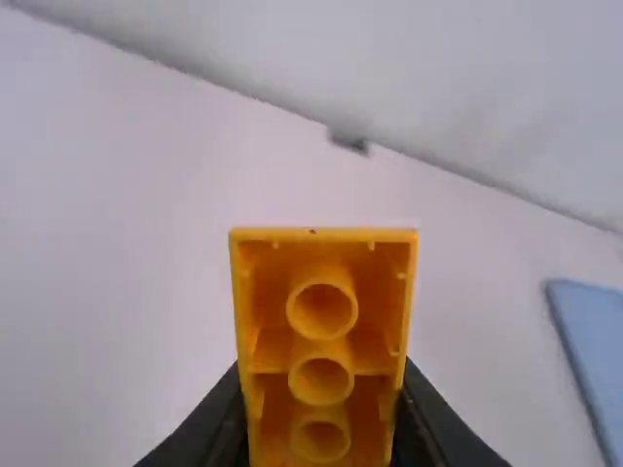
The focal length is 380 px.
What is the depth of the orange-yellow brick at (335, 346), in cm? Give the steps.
Actual size ≈ 3.3 cm
Edges: (237, 346), (407, 346)
Size in the image = 407 − 237 = 170 px
Depth = focal length × actual size ÷ size in the image = 380 × 3.3 ÷ 170 = 7.4 cm
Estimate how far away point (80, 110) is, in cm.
33.2
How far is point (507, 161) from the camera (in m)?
0.615
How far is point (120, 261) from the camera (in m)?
0.296
